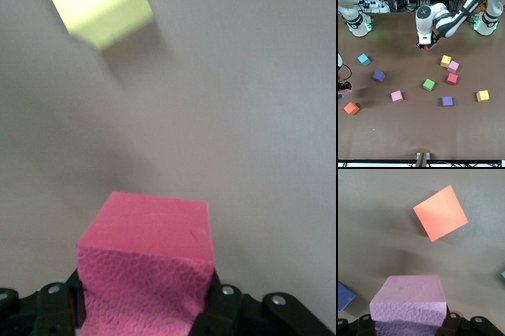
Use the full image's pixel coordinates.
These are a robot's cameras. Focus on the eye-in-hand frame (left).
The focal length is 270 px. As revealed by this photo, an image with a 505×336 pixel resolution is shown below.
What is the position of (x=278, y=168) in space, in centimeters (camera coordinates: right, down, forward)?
(10.6, 0.0, 26.2)

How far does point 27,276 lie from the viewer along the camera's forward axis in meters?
0.323

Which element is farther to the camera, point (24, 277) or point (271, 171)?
point (24, 277)

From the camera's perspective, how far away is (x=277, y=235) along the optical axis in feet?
0.913

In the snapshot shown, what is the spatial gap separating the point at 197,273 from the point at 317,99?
0.206m

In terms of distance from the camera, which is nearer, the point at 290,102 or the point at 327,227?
the point at 290,102

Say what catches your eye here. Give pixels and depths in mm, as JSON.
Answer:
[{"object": "red block", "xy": [146, 265], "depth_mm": 114}]

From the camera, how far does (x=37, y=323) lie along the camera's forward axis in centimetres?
8.6

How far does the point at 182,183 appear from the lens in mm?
275

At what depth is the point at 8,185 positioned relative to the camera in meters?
0.297

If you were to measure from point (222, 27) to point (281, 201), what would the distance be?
6.77 inches

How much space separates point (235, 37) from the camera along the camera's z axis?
238mm

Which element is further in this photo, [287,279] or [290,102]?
[287,279]

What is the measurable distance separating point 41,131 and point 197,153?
16.2 cm

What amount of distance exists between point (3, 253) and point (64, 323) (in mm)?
290

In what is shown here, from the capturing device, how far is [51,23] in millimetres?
252

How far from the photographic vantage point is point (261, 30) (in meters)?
0.234

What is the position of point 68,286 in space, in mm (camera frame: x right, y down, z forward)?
(-43, 51, 117)
